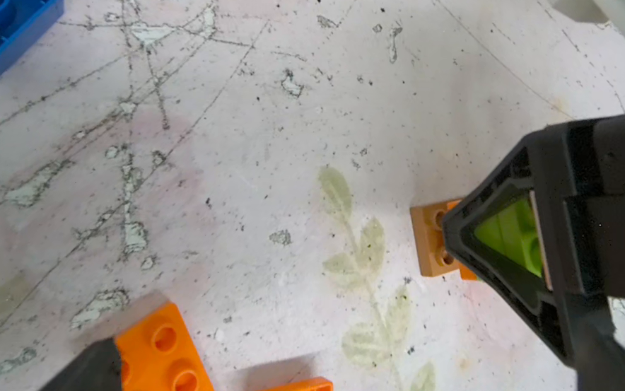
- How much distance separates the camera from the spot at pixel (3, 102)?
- About 17.2cm.
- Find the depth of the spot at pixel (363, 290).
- 22.8cm, roughly.
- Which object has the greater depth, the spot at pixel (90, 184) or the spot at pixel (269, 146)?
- Looks like the spot at pixel (269, 146).
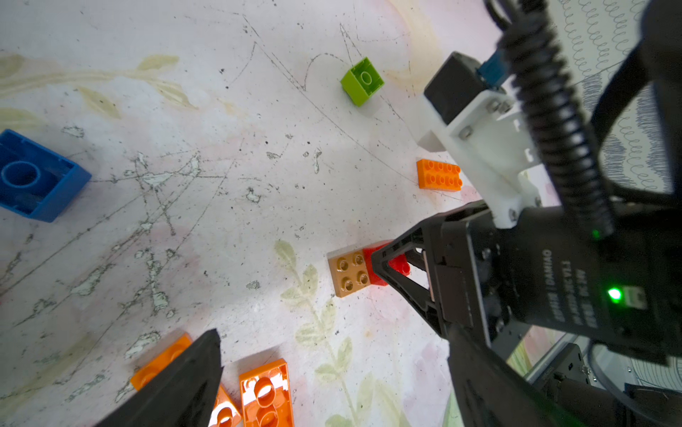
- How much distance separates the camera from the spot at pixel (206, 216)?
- About 17.4cm.
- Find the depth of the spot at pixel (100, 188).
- 14.9cm, roughly.
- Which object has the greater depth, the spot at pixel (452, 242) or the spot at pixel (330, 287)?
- Looks like the spot at pixel (330, 287).
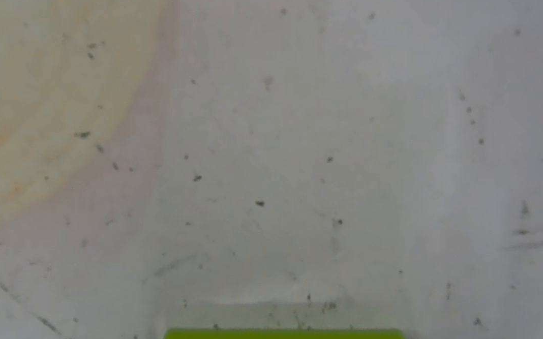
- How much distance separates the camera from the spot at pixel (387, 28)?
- About 7.3cm.
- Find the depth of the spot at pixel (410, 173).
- 8.0cm, roughly.
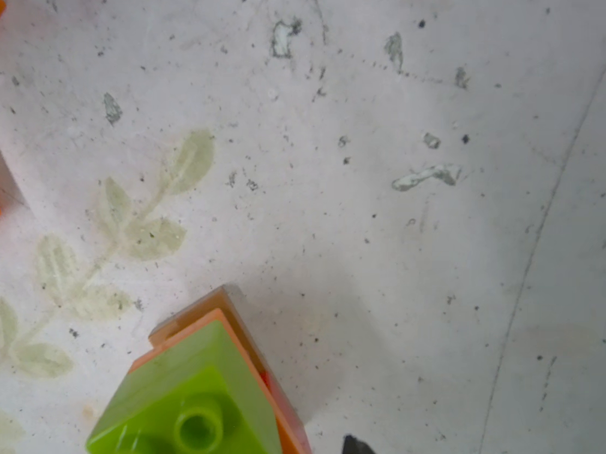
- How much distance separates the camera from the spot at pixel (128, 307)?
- About 13.1cm.
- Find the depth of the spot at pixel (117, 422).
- 6.4cm, roughly.
